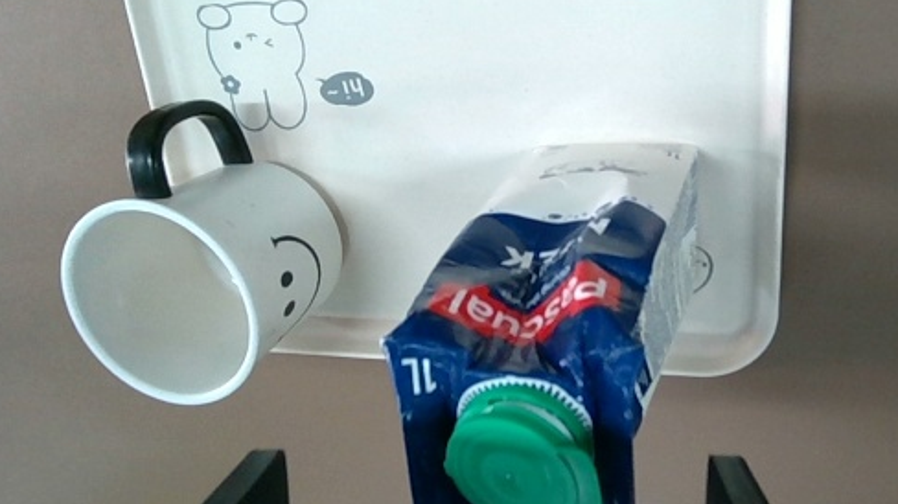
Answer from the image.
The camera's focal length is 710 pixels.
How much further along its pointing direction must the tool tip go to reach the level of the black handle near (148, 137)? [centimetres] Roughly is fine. roughly 14 cm
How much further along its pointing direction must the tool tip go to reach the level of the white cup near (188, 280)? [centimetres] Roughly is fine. roughly 19 cm
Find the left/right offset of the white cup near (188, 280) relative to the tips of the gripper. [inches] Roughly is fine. 7 in to the left
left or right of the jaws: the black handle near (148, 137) left
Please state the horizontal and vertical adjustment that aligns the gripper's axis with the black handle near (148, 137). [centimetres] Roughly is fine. 16 cm to the left, then 8 cm up
